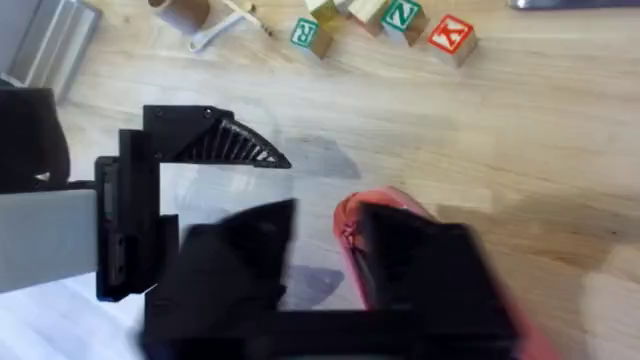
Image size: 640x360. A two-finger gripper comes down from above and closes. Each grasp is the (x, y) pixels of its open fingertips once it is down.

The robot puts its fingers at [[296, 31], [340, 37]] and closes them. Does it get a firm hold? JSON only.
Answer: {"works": true}

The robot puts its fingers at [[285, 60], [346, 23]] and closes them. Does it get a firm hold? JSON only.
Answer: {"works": true}

